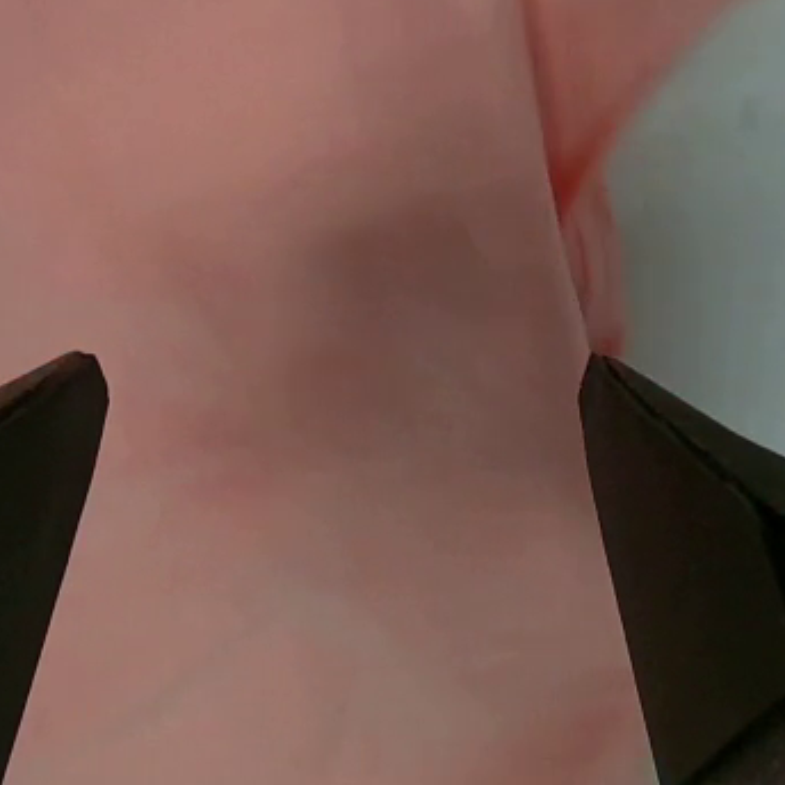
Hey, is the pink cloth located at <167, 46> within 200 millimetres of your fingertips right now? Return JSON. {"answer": true}
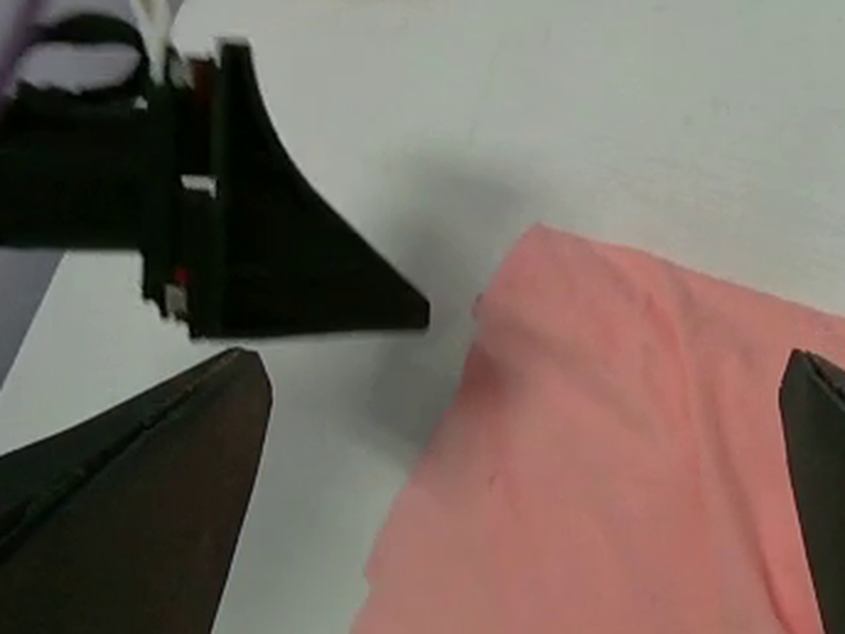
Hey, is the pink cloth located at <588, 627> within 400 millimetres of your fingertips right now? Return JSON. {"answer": true}
